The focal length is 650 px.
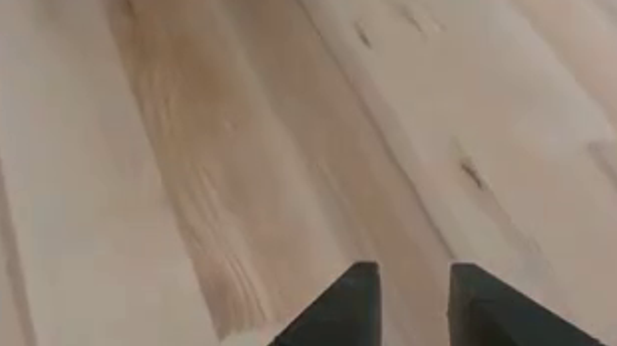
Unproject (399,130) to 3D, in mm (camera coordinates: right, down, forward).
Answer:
(34, -16, 235)

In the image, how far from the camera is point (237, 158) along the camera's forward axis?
8.53 inches

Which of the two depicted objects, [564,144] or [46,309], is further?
[564,144]

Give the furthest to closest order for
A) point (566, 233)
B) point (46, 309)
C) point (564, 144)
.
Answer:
1. point (564, 144)
2. point (566, 233)
3. point (46, 309)

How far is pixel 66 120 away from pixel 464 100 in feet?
0.473

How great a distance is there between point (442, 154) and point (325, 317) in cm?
15.9

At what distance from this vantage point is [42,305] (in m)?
0.177

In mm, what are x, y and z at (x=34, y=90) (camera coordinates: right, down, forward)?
(-90, -27, 222)

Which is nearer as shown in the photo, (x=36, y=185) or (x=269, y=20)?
(x=36, y=185)

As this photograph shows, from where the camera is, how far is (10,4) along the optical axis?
0.244 meters

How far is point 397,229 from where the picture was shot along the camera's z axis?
0.684 feet

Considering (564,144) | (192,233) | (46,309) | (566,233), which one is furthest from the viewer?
(564,144)

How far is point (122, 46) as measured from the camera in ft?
0.788

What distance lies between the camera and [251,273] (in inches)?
7.55

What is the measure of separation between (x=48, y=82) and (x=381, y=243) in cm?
12.4

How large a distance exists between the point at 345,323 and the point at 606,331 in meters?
0.150

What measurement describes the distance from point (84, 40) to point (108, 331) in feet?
0.370

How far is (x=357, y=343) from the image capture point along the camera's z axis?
0.244 feet

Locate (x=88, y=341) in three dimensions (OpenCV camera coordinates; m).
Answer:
(-0.057, 0.044, 0.173)

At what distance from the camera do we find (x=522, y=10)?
29.3cm

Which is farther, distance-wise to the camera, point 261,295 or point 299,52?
point 299,52

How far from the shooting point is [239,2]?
0.265 m

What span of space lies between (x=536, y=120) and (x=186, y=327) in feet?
0.511
